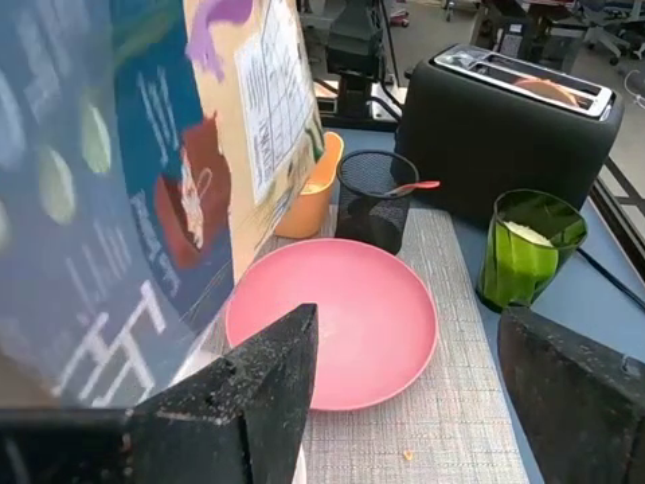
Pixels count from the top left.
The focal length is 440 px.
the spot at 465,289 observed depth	48.2 centimetres.
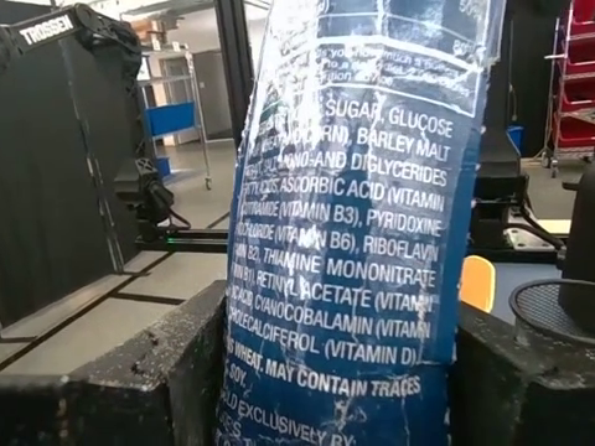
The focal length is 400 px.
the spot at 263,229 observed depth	7.6 centimetres.
